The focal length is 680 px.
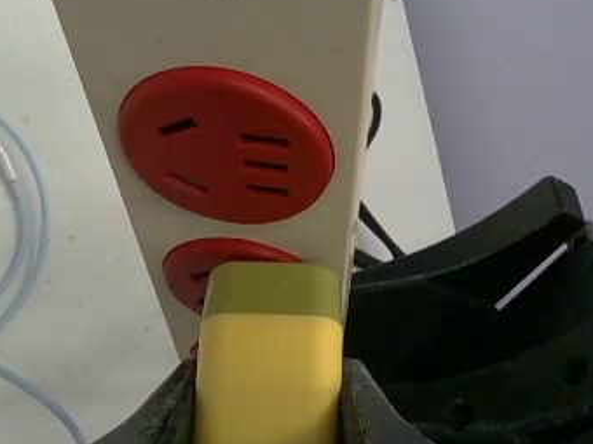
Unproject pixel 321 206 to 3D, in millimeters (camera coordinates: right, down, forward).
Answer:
(4, -3, 117)

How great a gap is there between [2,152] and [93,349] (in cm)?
11.1

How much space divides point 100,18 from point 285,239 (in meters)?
0.054

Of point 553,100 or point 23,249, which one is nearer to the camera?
point 23,249

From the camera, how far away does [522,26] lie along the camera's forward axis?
696 mm

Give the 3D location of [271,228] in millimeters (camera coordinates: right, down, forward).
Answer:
(-5, 1, 124)

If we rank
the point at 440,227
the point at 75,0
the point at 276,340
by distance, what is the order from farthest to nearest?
the point at 440,227, the point at 276,340, the point at 75,0

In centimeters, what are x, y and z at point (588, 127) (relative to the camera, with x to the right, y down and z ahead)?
(29.0, -9.3, 67.1)

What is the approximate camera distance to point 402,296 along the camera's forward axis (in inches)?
8.39

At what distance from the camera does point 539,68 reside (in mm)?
692

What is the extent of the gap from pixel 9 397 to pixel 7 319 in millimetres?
37

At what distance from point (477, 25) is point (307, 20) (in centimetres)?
69.1

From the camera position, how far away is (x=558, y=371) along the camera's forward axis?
0.555ft

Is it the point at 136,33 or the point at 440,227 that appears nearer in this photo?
the point at 136,33

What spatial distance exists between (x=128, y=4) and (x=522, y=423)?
0.139 meters

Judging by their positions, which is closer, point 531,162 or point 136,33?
point 136,33

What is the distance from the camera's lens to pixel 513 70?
70.8 centimetres

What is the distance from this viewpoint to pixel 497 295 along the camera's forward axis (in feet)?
0.698

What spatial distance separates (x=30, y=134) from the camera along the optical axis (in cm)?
35.9

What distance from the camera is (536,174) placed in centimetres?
70.7

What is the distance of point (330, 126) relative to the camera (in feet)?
0.329

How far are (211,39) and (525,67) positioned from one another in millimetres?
673

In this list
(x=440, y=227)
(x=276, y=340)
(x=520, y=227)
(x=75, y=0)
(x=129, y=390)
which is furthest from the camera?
(x=440, y=227)
